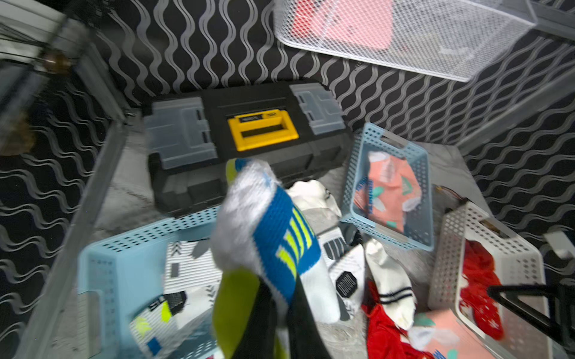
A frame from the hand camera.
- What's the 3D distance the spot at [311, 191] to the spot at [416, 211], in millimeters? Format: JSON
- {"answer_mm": 287}
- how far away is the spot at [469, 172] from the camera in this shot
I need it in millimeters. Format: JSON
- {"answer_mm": 736}
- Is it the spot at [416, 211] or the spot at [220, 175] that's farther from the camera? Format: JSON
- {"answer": "spot at [416, 211]"}
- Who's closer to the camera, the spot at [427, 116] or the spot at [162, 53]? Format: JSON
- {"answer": "spot at [162, 53]"}
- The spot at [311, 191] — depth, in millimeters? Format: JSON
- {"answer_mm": 538}
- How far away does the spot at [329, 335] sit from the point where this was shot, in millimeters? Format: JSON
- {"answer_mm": 410}
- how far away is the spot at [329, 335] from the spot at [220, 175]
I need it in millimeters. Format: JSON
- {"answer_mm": 375}
